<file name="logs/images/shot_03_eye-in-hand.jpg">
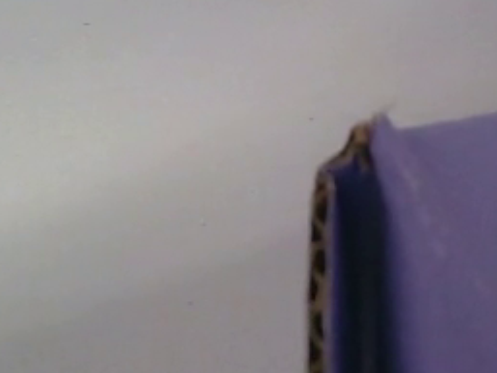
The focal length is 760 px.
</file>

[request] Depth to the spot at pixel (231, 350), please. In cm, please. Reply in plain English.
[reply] From the lens, the spot at pixel (231, 350) is about 16.0 cm away.
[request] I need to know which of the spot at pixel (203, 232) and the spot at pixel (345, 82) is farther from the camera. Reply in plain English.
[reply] Of the spot at pixel (203, 232) and the spot at pixel (345, 82), the one with the larger depth is the spot at pixel (345, 82).
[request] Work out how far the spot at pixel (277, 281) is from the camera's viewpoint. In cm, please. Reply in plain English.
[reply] The spot at pixel (277, 281) is at a depth of 17.4 cm.
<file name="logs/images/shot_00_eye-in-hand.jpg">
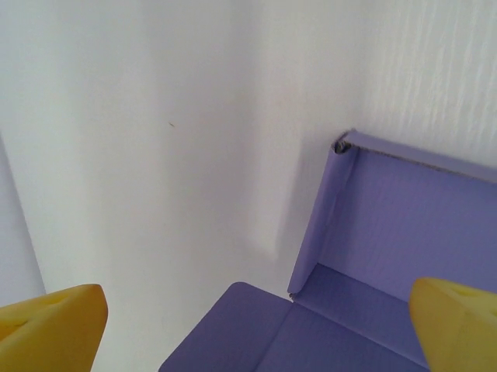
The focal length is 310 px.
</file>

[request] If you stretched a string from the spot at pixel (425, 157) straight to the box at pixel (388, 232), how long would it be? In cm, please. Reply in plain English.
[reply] distance from the spot at pixel (425, 157) to the box at pixel (388, 232) is roughly 5.3 cm
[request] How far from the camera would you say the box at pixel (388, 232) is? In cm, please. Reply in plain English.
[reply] The distance between the lens and the box at pixel (388, 232) is 19.1 cm.
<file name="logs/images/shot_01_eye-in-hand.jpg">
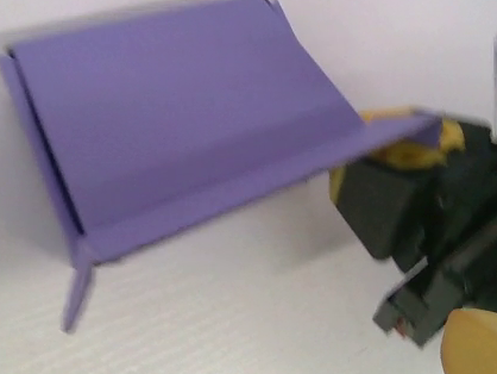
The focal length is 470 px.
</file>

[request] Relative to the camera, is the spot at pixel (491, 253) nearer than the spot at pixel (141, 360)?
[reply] Yep.
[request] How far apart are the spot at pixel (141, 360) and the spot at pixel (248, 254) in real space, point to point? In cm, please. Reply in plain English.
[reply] A string stretched from the spot at pixel (141, 360) to the spot at pixel (248, 254) would measure 8.0 cm.
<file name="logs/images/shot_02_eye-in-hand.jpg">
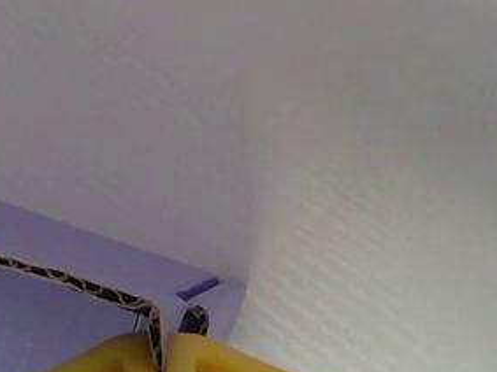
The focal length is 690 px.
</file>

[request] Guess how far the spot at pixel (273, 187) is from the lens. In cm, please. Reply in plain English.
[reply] The spot at pixel (273, 187) sits 21.6 cm from the camera.
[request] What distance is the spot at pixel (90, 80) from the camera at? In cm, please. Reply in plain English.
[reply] Seen from the camera, the spot at pixel (90, 80) lies at a depth of 22.1 cm.
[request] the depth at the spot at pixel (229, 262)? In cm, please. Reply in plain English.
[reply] The spot at pixel (229, 262) is at a depth of 21.7 cm.
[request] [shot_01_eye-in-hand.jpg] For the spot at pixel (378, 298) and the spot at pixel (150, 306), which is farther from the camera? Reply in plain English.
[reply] Between the spot at pixel (378, 298) and the spot at pixel (150, 306), the more distant from the lens is the spot at pixel (378, 298).
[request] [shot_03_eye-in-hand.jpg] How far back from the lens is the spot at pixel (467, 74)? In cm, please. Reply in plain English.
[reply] From the look of it, the spot at pixel (467, 74) is 23.2 cm from the camera.
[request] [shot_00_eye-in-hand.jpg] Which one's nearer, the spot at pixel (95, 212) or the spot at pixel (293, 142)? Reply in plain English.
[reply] Comparing how far the spot at pixel (95, 212) and the spot at pixel (293, 142) are from the camera, the nearer is the spot at pixel (293, 142).
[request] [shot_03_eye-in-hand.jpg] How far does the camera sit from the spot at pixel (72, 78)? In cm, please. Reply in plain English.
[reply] From where the picture was taken, the spot at pixel (72, 78) is about 22.6 cm away.
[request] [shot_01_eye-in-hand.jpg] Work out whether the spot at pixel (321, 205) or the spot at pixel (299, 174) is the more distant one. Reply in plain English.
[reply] Ranking the spot at pixel (321, 205) and the spot at pixel (299, 174) by depth, the farther comes out as the spot at pixel (321, 205).
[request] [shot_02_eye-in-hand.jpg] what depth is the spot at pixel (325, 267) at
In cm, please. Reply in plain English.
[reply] The spot at pixel (325, 267) sits 21.5 cm from the camera.
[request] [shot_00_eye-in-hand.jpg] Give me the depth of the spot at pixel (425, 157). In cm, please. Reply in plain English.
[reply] The z-distance from the camera to the spot at pixel (425, 157) is 16.6 cm.
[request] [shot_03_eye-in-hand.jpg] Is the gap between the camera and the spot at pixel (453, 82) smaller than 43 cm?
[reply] Yep.
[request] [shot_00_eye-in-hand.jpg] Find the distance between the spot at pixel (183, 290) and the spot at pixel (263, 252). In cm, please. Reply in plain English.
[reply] A string stretched from the spot at pixel (183, 290) to the spot at pixel (263, 252) would measure 11.0 cm.
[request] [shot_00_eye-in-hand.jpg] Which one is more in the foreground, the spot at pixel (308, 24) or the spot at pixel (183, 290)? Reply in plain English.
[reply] In the comparison between the spot at pixel (308, 24) and the spot at pixel (183, 290), the closer to the camera is the spot at pixel (308, 24).
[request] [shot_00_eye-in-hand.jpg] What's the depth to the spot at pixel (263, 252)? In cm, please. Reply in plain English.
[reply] The image puts the spot at pixel (263, 252) at a depth of 24.4 cm.
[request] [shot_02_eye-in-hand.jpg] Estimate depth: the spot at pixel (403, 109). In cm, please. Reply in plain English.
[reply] The range from the camera to the spot at pixel (403, 109) is 21.5 cm.
